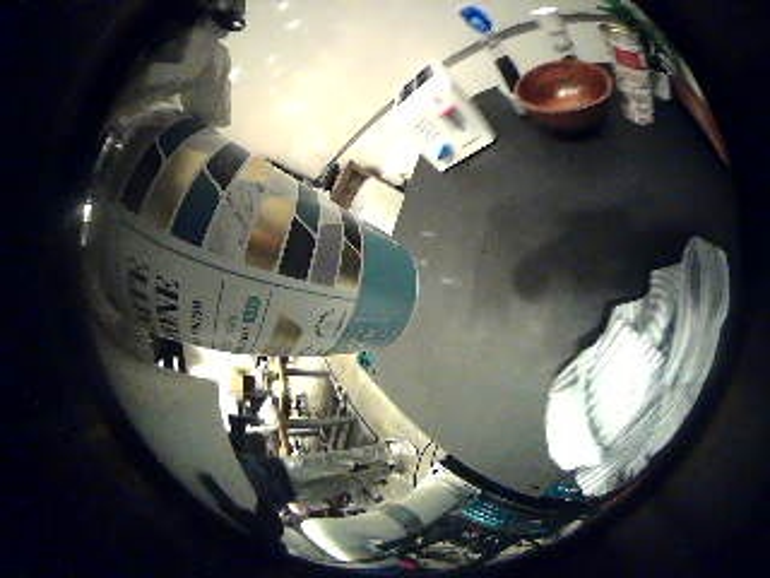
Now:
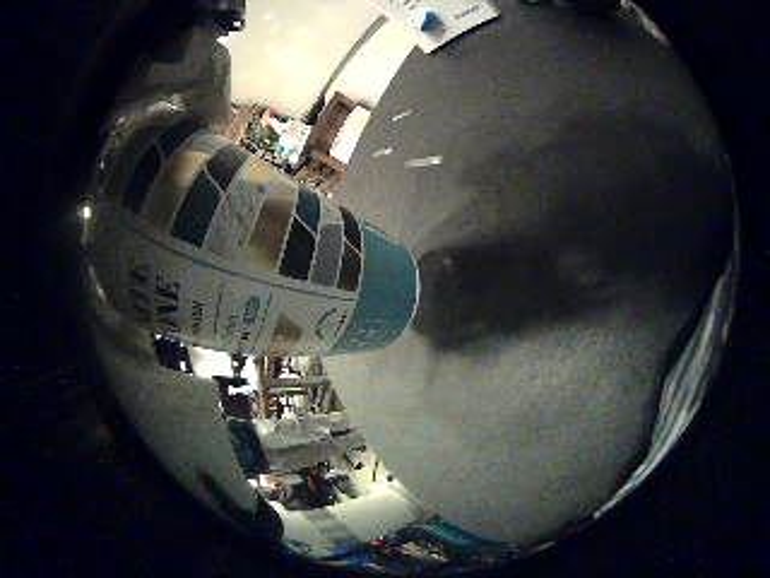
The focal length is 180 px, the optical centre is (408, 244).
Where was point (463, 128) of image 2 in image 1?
[471, 266]
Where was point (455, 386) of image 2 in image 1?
[474, 386]
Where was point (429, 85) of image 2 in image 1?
[447, 213]
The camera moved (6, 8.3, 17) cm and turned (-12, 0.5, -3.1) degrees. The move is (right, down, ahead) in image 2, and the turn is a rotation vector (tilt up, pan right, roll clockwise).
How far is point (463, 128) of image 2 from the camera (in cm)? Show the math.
Same point in image 1: (471, 266)
Lens distortion: too large to triangulate
Depth by eye ≈ 14.2 cm
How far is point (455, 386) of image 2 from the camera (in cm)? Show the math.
Same point in image 1: (474, 386)
Lens distortion: too large to triangulate
Depth by eye ≈ 9.3 cm
